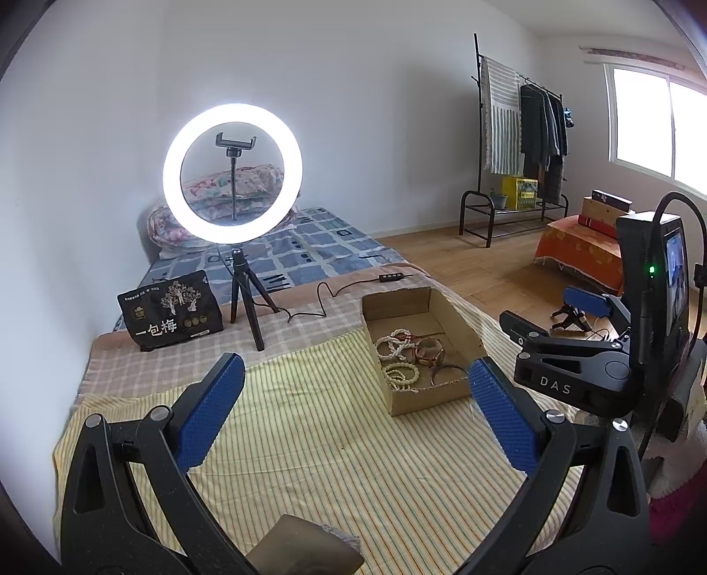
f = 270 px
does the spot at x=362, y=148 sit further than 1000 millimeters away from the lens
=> Yes
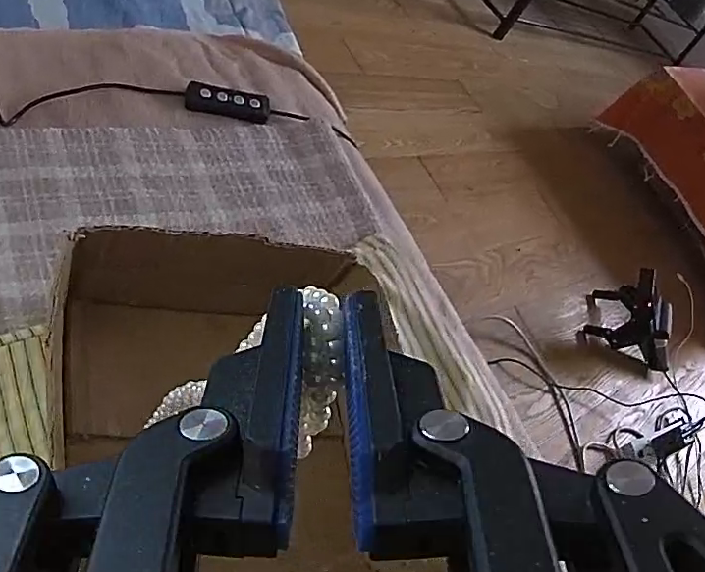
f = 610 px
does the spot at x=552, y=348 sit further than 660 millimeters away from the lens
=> Yes
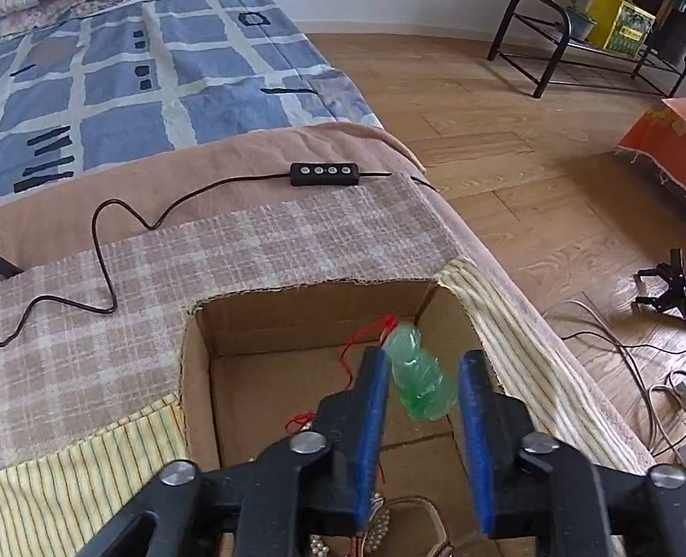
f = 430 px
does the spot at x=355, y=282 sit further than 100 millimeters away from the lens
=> Yes
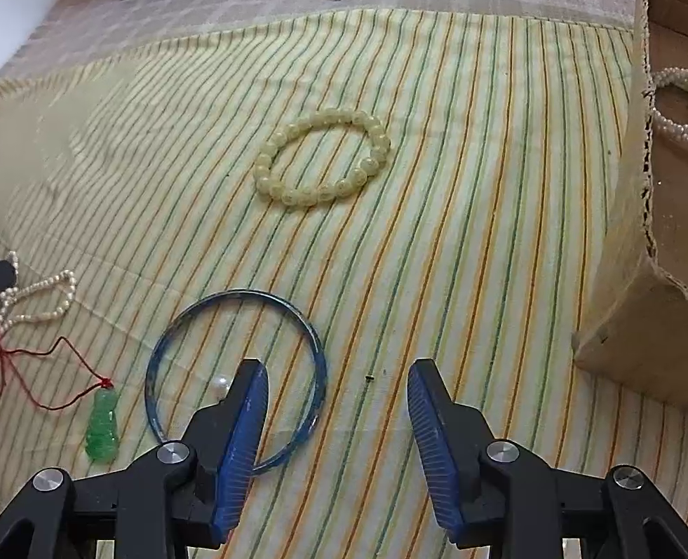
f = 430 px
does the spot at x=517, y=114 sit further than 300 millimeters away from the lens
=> No
